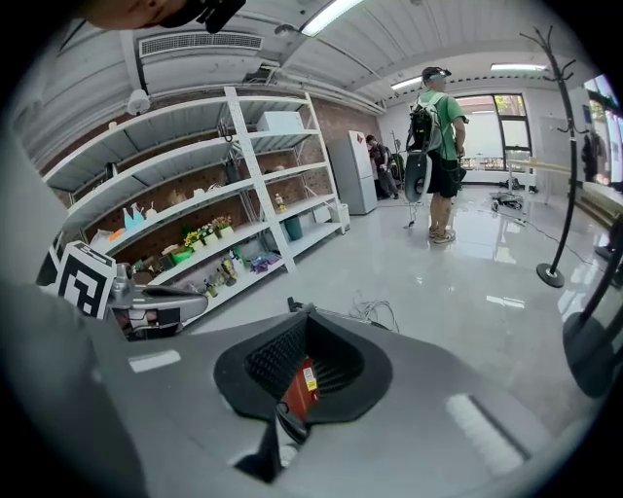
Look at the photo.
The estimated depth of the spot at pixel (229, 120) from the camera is 1.23 metres.
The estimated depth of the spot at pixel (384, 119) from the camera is 3.42 metres.
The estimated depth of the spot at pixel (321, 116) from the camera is 2.34 metres.
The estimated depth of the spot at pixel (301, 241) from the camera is 1.78 metres.
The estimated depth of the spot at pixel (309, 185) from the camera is 2.36 metres.
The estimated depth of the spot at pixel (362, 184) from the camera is 2.33 metres.
